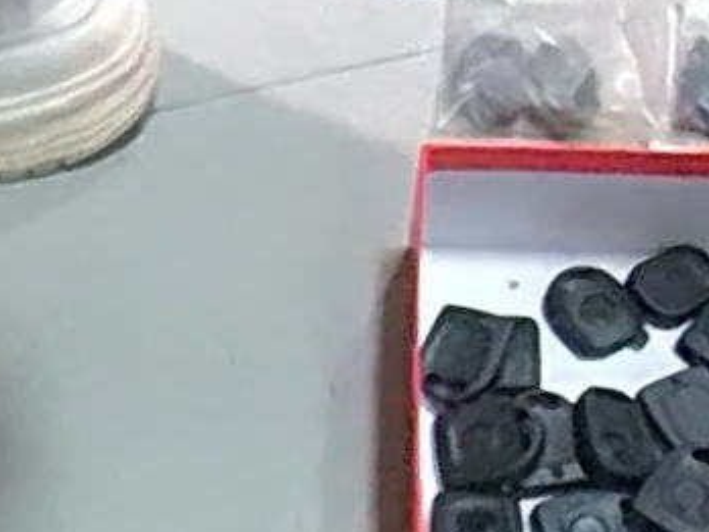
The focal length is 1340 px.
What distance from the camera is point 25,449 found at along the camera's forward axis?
1.585 ft

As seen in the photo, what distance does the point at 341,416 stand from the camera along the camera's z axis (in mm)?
490

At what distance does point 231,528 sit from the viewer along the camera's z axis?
0.463 meters

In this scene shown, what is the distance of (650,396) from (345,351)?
113mm

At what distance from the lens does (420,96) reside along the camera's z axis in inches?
22.61

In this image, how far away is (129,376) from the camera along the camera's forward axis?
501 mm

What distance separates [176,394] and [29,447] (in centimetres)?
5.7

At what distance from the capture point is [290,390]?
1.631 feet

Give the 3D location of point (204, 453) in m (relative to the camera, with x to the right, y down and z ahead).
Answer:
(-0.054, 0.068, 0.481)

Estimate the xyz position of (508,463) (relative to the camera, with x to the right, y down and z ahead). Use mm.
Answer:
(54, 70, 473)

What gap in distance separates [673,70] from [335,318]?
0.187 m

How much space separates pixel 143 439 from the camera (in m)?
0.486

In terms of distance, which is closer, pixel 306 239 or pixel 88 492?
pixel 88 492

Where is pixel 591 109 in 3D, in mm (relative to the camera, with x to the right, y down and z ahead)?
(97, -64, 560)

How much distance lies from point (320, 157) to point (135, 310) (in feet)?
0.331

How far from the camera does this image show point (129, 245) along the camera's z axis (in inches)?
21.09

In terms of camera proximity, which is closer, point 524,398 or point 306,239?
point 524,398

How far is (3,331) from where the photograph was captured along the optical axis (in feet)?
1.672

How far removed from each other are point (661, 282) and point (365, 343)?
0.117 meters
